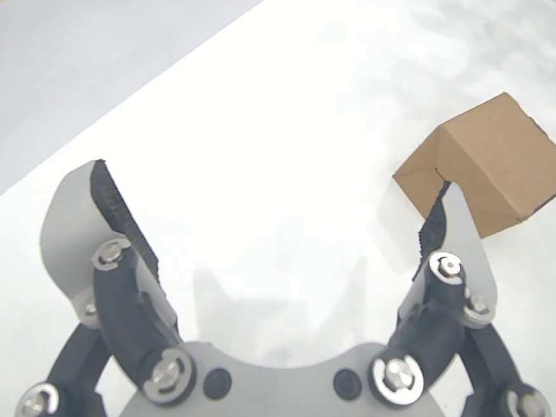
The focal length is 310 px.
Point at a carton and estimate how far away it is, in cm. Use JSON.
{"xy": [492, 163], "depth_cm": 20.2}
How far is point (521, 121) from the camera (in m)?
0.223
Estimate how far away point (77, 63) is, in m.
1.111
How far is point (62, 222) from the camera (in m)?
0.079
